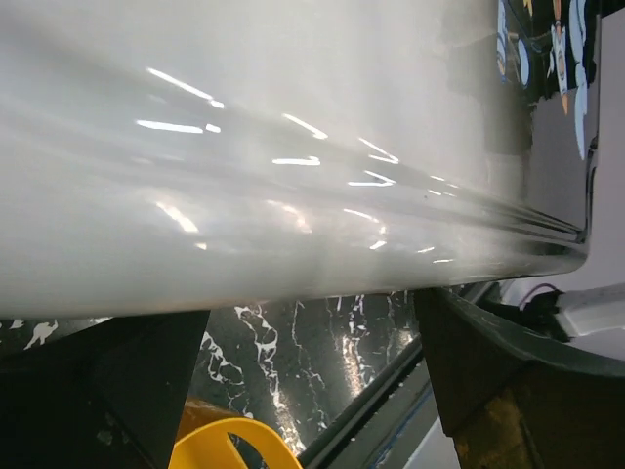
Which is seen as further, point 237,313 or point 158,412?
point 237,313

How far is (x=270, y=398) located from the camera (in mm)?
357

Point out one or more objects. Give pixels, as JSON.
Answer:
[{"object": "white panel", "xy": [244, 147]}]

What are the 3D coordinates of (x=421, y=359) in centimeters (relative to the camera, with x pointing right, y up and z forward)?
(16.2, -18.2, 57.2)

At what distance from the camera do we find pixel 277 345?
1.190 feet

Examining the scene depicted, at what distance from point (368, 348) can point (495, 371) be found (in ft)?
1.33

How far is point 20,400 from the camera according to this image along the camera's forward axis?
0.182 feet

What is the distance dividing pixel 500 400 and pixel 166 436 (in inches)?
3.58

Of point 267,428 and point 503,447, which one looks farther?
point 267,428

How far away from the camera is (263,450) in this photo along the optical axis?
0.736 ft

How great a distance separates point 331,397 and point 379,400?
101 millimetres

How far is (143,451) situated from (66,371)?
0.140ft

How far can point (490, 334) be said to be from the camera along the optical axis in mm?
89

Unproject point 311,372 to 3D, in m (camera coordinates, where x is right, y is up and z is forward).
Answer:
(-0.003, -0.141, 0.397)

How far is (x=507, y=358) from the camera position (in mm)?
78

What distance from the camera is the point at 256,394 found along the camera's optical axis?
13.57 inches

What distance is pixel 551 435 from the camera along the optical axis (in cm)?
6.4

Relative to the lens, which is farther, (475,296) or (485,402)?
(475,296)
